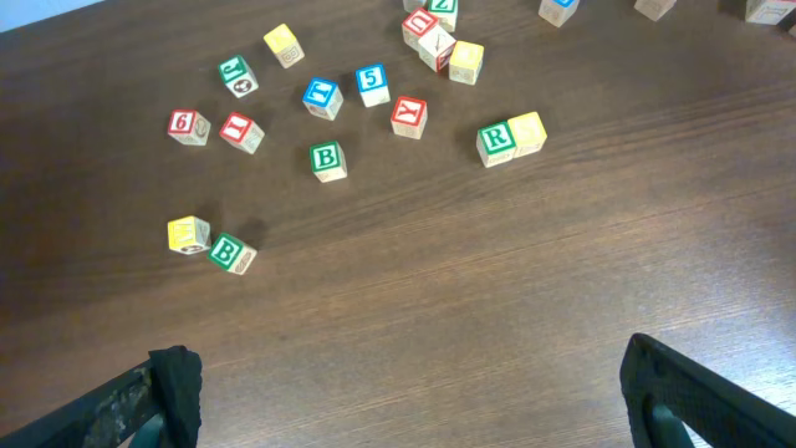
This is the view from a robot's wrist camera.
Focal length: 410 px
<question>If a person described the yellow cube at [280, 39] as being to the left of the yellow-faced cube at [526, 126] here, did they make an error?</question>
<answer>No.</answer>
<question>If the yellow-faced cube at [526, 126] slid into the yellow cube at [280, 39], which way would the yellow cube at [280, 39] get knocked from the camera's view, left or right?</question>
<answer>Left.</answer>
